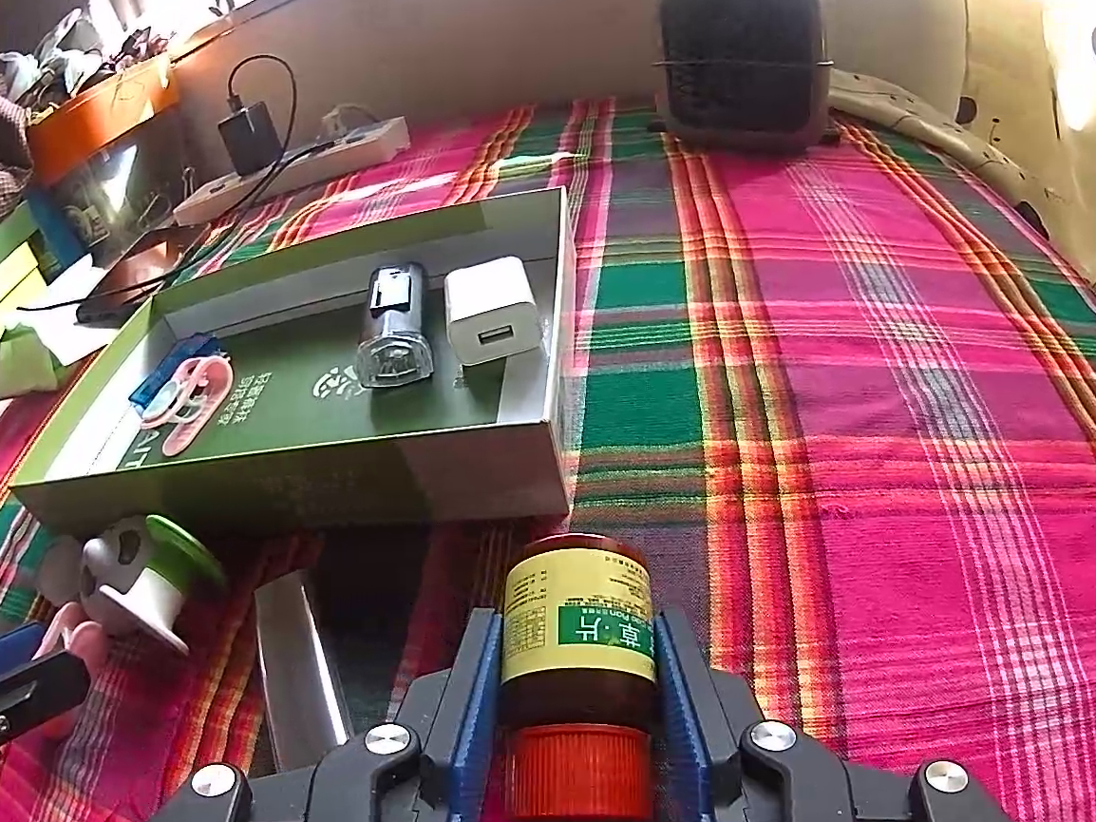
the white charger width estimate = 0.03 metres
the red-capped jar or the white charger in front = the red-capped jar
lens-to-green box at pixel (298, 449) distance = 0.14 metres
